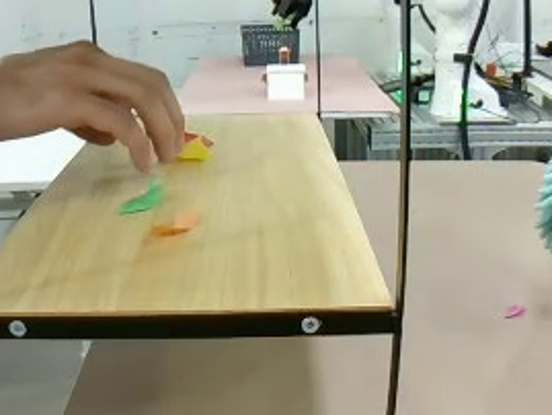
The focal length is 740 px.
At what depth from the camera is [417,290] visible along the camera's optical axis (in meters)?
0.688

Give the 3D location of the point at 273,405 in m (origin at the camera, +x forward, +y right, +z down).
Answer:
(0.512, 0.001, 0.140)

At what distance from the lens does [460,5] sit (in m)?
1.898

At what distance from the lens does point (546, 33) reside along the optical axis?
3427 mm

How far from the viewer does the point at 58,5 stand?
335.0 centimetres

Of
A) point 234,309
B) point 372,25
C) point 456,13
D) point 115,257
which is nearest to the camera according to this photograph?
point 234,309

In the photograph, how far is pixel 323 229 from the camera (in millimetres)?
393

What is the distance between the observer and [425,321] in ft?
2.076

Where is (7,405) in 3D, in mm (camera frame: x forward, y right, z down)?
(1864, -722, 539)

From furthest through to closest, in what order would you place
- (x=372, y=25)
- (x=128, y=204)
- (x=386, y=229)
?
1. (x=372, y=25)
2. (x=386, y=229)
3. (x=128, y=204)

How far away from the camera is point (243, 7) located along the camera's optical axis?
3.402 meters

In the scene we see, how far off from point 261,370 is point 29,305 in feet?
0.911

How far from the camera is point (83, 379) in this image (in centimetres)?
53.9

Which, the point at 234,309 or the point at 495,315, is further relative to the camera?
the point at 495,315

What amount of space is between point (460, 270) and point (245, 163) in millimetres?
317

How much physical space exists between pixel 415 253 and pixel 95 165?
0.386 metres

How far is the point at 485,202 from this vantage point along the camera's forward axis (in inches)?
36.34

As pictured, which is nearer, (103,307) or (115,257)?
(103,307)

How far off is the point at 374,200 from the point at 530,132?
123.6cm

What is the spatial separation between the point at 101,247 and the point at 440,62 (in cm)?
176.6

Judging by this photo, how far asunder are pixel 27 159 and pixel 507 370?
87.7 cm

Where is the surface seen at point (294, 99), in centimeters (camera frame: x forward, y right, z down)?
(193.4, 5.3, -28.2)
